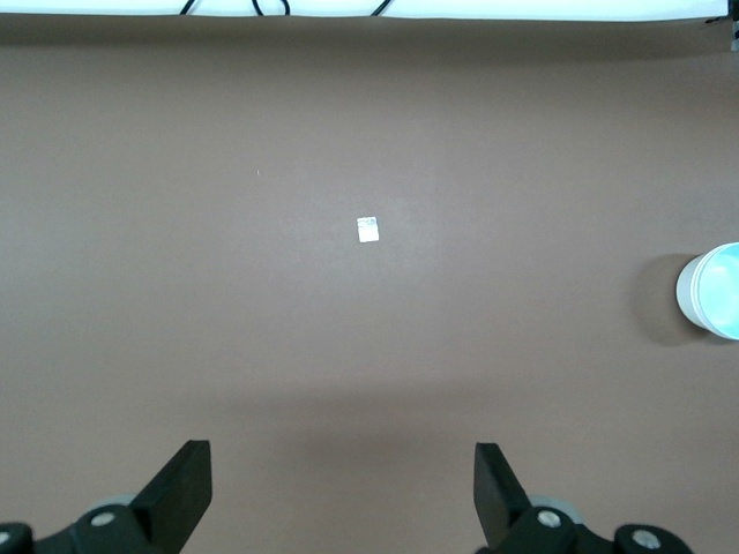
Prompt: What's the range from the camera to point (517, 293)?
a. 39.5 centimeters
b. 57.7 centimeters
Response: b.

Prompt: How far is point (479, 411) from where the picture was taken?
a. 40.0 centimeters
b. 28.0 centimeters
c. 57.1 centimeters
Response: c.

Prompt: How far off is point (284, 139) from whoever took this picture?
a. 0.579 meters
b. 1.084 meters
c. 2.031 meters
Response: a.

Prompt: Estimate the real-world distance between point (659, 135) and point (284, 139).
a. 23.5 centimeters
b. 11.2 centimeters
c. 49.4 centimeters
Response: c.

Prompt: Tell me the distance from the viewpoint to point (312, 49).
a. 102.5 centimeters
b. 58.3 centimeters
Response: b.

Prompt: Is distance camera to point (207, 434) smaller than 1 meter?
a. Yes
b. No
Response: a.

